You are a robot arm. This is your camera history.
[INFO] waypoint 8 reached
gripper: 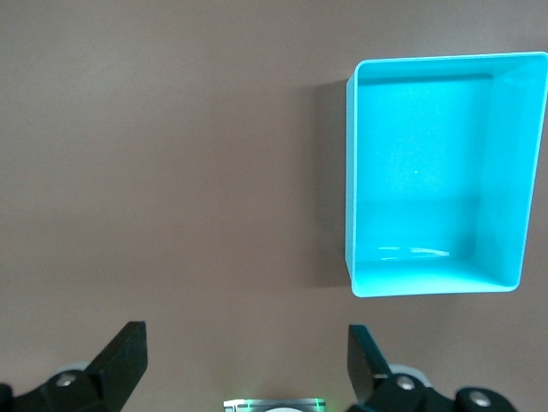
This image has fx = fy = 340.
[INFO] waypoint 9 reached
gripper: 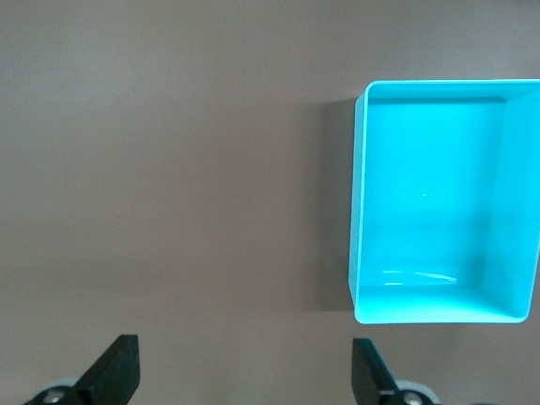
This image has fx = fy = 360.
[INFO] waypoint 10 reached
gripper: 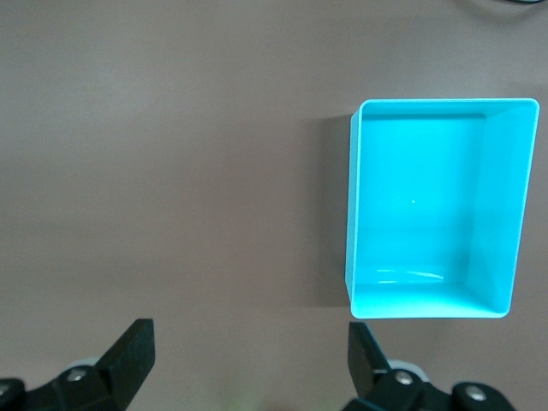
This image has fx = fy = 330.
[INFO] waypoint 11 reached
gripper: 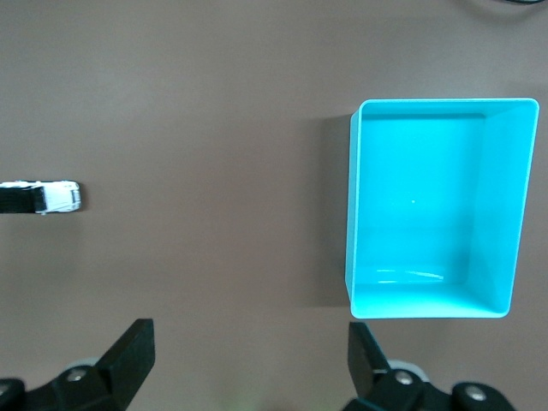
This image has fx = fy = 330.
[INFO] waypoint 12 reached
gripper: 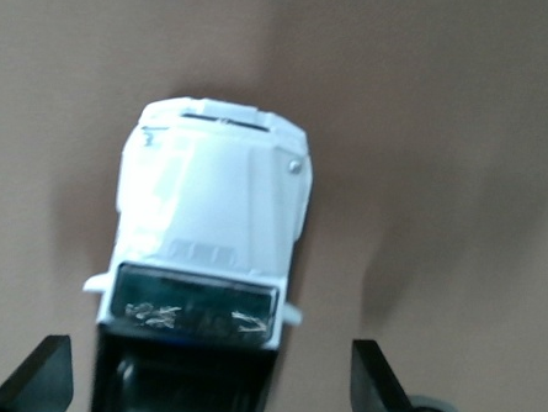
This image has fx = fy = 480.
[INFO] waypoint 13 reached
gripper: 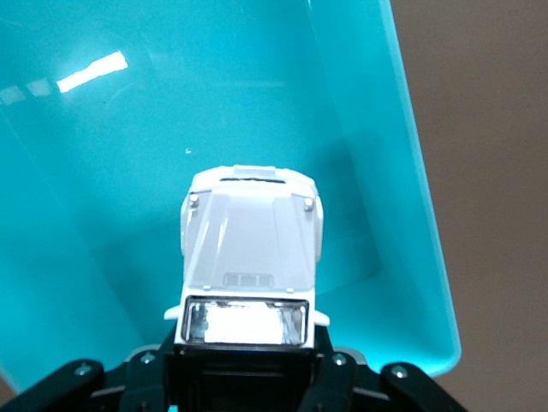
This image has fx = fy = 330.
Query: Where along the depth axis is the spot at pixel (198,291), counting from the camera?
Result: About 11.1 cm
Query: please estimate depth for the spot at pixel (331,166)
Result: About 25.5 cm
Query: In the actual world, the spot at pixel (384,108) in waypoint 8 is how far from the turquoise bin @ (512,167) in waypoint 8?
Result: About 20.0 cm
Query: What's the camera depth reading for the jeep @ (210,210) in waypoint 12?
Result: About 12.2 cm
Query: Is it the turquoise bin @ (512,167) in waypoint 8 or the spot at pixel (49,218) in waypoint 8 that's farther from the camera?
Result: The spot at pixel (49,218) in waypoint 8
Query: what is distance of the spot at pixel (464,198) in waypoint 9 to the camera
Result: About 56.2 cm
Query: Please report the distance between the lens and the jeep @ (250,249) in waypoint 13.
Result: About 11.2 cm
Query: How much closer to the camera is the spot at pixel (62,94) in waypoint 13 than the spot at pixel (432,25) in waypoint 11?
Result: 28.6 cm
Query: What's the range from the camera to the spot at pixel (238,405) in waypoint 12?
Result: About 12.0 cm
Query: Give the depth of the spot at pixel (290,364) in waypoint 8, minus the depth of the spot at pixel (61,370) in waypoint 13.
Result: 53.8 cm
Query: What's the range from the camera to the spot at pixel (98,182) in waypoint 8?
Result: About 56.0 cm
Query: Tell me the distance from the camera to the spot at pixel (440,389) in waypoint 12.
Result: About 18.1 cm
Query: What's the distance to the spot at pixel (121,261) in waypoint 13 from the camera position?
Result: About 26.7 cm
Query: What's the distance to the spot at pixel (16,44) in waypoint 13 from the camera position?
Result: About 21.3 cm
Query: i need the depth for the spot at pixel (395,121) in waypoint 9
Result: About 54.0 cm
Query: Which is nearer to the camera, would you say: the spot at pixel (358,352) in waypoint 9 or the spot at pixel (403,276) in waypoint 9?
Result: The spot at pixel (358,352) in waypoint 9
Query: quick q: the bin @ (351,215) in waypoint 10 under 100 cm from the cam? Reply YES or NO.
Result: YES
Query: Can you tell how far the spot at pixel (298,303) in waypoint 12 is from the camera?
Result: About 16.8 cm
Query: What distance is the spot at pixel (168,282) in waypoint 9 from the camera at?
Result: About 60.0 cm
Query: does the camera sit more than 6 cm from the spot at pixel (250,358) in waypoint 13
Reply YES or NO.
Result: YES
